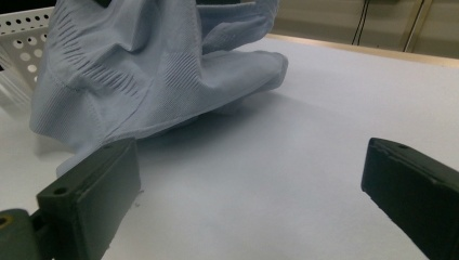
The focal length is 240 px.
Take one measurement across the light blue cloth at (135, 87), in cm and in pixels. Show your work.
True span ≈ 22.1 cm
Opposite edges: (37, 87), (276, 87)
Span in the image = 276 − 37 = 239 px
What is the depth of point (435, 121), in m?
0.23
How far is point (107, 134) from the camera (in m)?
0.19
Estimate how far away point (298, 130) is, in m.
0.23
